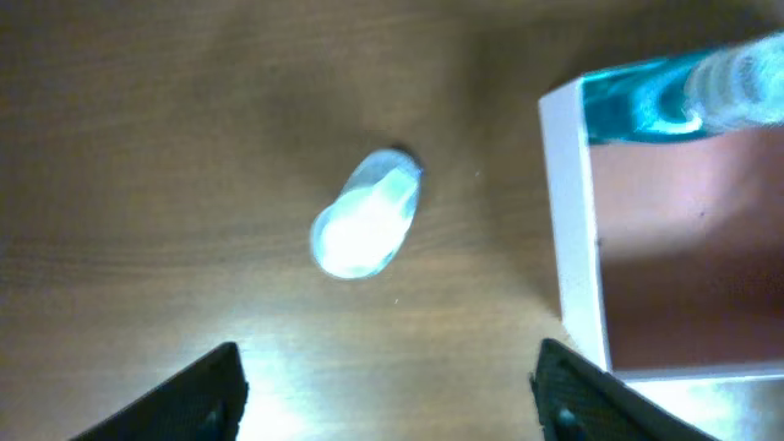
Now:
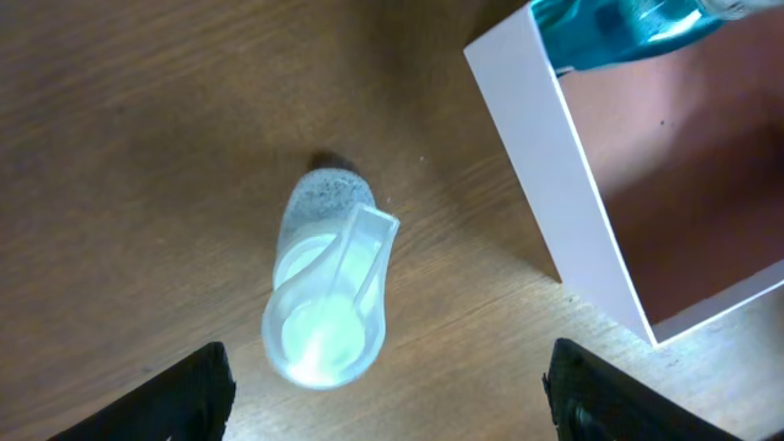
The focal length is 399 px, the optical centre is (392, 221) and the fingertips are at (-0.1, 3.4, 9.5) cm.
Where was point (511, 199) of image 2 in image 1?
[541, 233]
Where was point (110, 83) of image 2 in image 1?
[273, 50]
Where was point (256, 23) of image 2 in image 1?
[387, 35]
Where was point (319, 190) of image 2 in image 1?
[383, 163]
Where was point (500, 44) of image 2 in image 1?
[558, 105]
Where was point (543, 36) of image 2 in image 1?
[585, 107]
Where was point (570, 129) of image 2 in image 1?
[583, 192]
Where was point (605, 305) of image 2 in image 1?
[588, 353]
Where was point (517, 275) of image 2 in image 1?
[525, 298]
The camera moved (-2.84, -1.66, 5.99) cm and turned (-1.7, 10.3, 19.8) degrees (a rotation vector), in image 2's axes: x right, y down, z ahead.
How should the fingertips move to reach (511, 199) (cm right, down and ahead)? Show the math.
In image 1: (541, 233)
Lens distortion: small
Corrected for the turn = (541, 233) rotated by (1.7, -10.3, -19.8) degrees = (459, 184)
Shift in x = 459 - 511 = -52 px
Pixels from centre = 459 - 392 = 67 px
Depth = (focal length · move right - pixels from centre · move ahead) / shift = (399 · (-2.84) - 67 · 5.99) / (-52) = (-1133.16 - 401.33) / (-52) = -1534.49 / (-52) = 29.5 cm
Right of the camera = (x - centre x) · depth / focal length = (511 - 392) · 29.5 / 399 = 8.8 cm
Down from the camera = (y - centre y) · depth / focal length = (199 - 221) · 29.5 / 399 = -1.6 cm
From the fingertips = (right, down, depth) - fingertips = (8.8, -1.6, 29.5) - (-0.1, 3.4, 9.5) = (8.9, -5.0, 20.0) cm
Between the fingers? no
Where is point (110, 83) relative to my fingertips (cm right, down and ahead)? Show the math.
In image 1: (273, 50)
Lens distortion: small
Corrected for the turn = (273, 50) rotated by (1.7, -10.3, -19.8) degrees = (128, 89)
Shift in x = 128 - 110 = 18 px
Pixels from centre = 128 - 392 = -264 px
Depth = (focal length · move right - pixels from centre · move ahead) / shift = (399 · (-2.84) - (-264) · 5.99) / 18 = (-1133.16 - (-1581.36)) / 18 = 448.2 / 18 = 24.9 cm
Right of the camera ≈ -17.8 cm
Down from the camera ≈ -8.7 cm
From the fingertips = (right, down, depth) - fingertips = (-17.8, -8.7, 24.9) - (-0.1, 3.4, 9.5) = (-17.7, -12.1, 15.4) cm
Between the fingers? no
